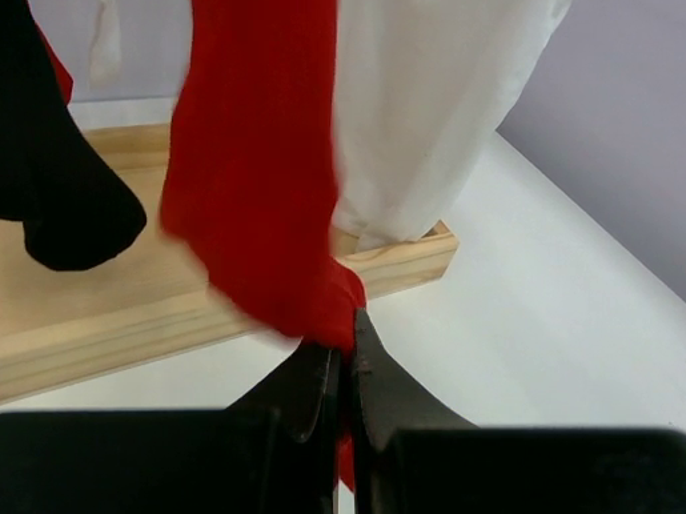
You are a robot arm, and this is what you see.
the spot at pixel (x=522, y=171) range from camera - 28.5 in
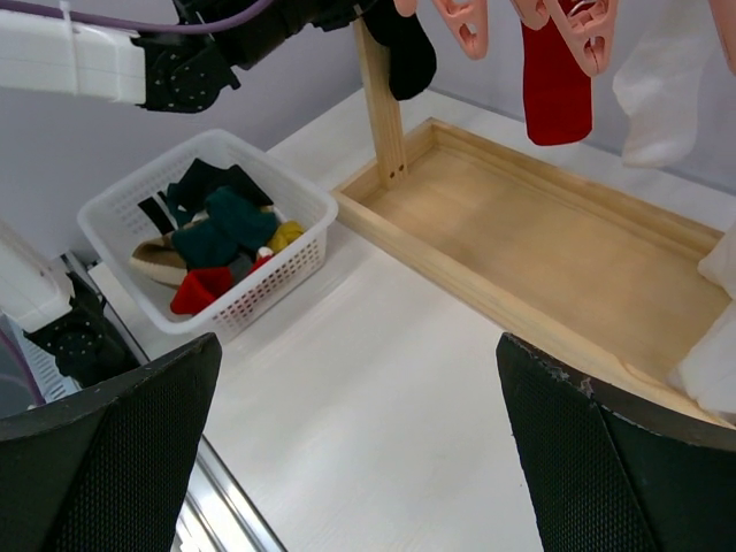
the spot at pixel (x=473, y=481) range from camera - 17.4 in
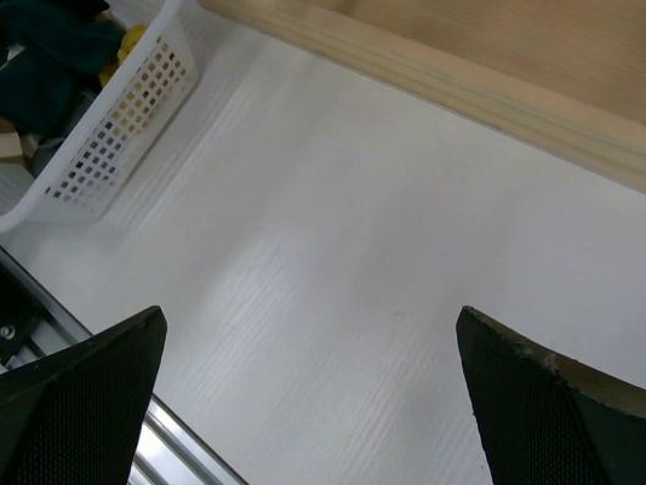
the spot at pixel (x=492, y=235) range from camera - 13.9 in
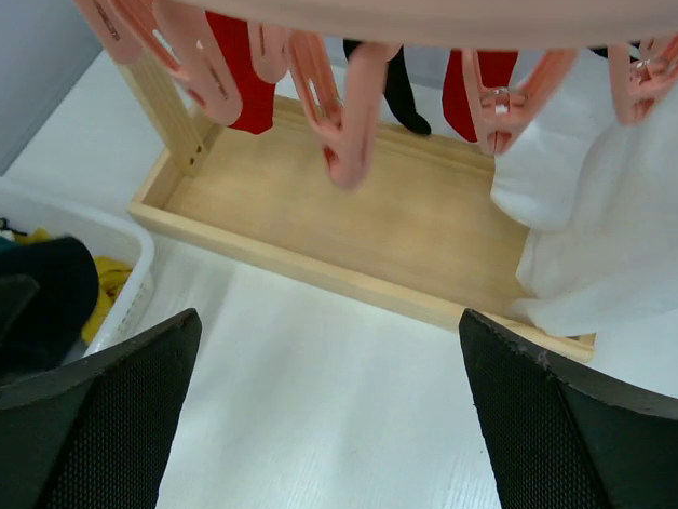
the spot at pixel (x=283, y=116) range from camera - 24.3 in
